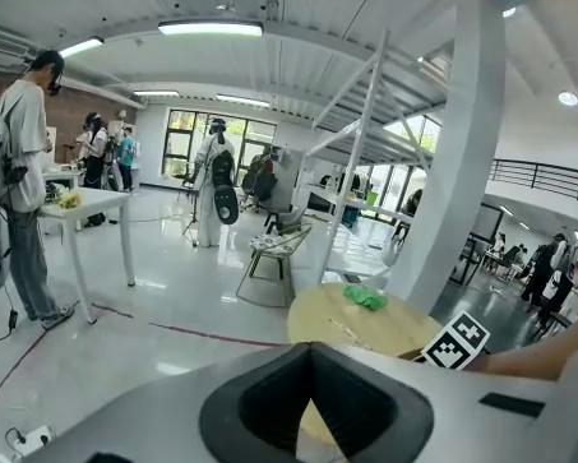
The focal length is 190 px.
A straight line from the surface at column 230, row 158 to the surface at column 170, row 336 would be 1.94 meters long.
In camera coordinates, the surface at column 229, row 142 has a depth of 2.26 meters.
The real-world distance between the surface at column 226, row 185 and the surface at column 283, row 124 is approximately 3.54 meters.
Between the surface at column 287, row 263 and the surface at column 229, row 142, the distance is 1.66 meters.
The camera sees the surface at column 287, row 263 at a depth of 2.31 meters.
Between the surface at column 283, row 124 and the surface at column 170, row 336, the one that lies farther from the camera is the surface at column 283, row 124.
